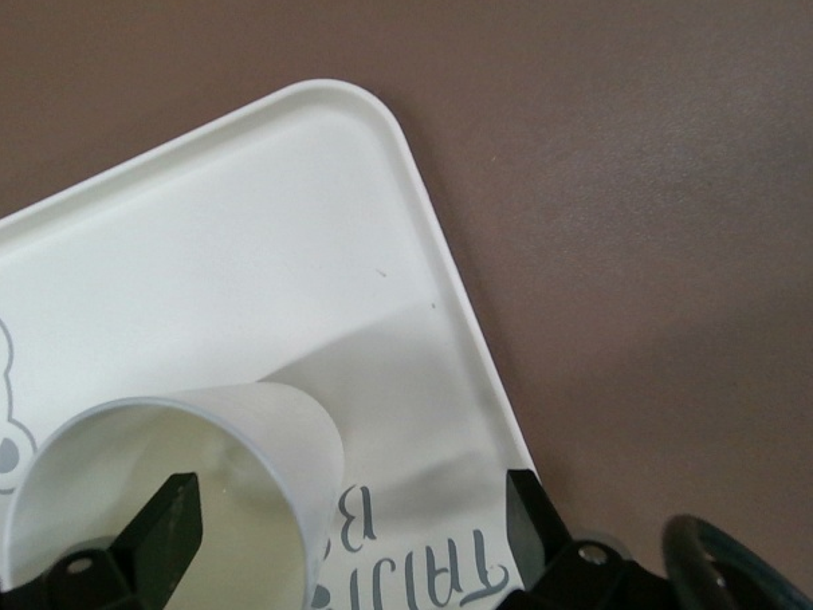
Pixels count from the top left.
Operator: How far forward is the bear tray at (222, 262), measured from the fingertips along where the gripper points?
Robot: approximately 4.6 centimetres
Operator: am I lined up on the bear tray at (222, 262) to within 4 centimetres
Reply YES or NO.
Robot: NO
